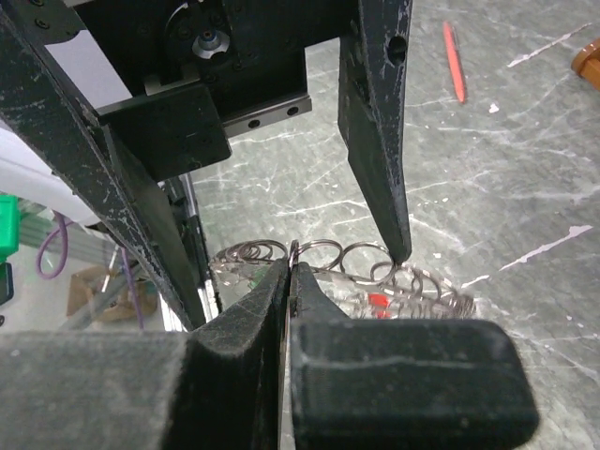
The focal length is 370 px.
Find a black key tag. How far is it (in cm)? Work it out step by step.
Position in the image: (7, 288)
Opposite edges: (7, 262), (7, 301)
Size in the image = 301 − 262 = 39 px
True size ≈ 7.7 cm
Depth = focal length × true size / size in the image = 370 × 7.7 / 39 = 73.1 cm
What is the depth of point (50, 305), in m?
0.65
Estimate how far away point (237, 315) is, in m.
0.09
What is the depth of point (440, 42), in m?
0.53
